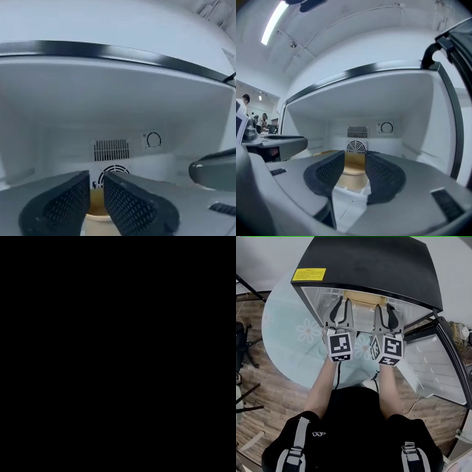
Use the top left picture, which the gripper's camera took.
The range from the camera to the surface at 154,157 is 33 centimeters.
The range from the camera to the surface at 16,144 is 14 centimeters.
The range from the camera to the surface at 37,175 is 22 centimeters.
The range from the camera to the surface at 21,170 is 16 centimeters.
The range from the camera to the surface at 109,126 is 31 centimeters.
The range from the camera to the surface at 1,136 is 11 centimeters.
